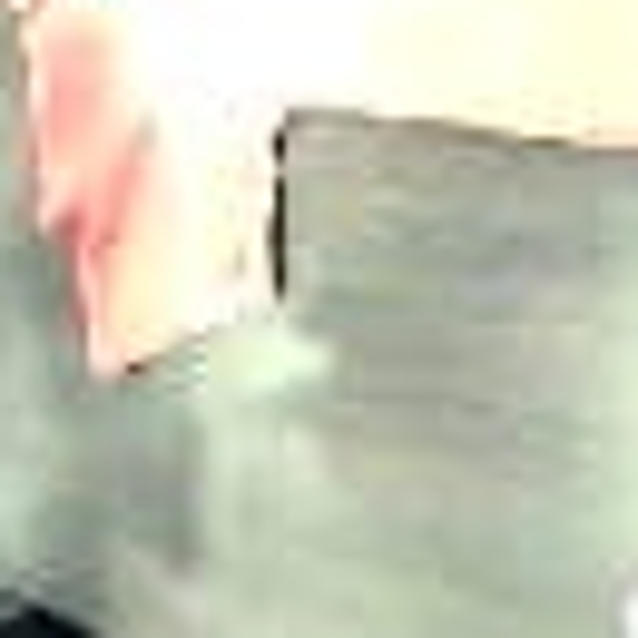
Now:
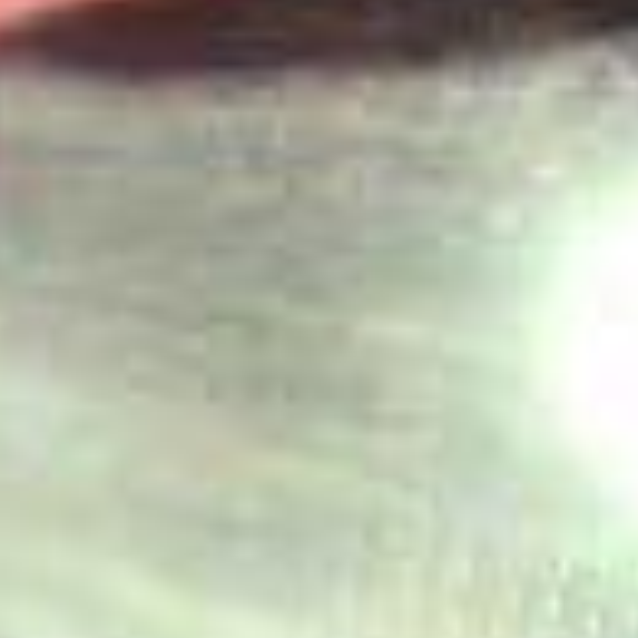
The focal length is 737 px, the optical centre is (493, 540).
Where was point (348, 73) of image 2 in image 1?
[551, 268]
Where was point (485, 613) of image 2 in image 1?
[630, 578]
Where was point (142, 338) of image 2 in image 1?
[413, 418]
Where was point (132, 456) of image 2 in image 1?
[397, 493]
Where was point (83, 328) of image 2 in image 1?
[368, 411]
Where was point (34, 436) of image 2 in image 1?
[318, 483]
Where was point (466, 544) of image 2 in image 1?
[619, 535]
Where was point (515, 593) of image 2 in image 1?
out of view
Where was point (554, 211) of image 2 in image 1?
out of view
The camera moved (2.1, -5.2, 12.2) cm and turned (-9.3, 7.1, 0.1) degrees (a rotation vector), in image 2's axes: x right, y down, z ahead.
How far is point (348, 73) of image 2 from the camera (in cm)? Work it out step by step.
Same point in image 1: (551, 268)
Lens distortion: too large to triangulate
Depth by eye: about 14.4 cm
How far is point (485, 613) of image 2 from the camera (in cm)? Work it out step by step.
Same point in image 1: (630, 578)
Lens distortion: small
Without the rotation = (630, 578) rotated by (9.3, -7.1, -0.1) degrees = (537, 458)
Parallax in y = 458 - 613 = -155 px
Pixels from centre = 458 - 540 = -82 px
Depth = (focal length * move down - pixels from centre * move ahead) / parallax = (737 * (-5.2) - (-82) * 12.2) / (-155) = (-3832.4 - (-1000.4)) / (-155) = -2832 / (-155) = 18.3 cm
